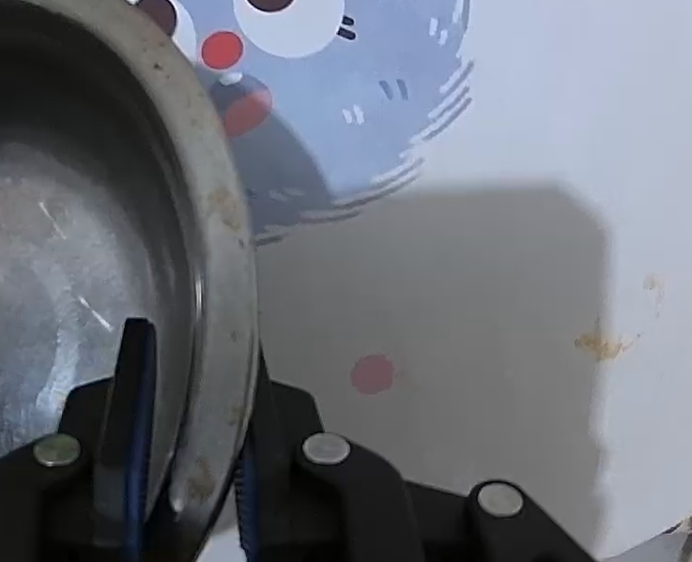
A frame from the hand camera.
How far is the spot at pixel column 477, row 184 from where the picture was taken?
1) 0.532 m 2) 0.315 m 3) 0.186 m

3) 0.186 m

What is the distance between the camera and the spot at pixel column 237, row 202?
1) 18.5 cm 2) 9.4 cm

2) 9.4 cm

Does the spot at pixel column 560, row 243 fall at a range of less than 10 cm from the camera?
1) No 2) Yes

1) No

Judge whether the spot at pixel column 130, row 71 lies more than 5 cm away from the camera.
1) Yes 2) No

1) Yes

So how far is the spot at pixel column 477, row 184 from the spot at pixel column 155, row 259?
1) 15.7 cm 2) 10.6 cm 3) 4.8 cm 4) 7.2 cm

2) 10.6 cm

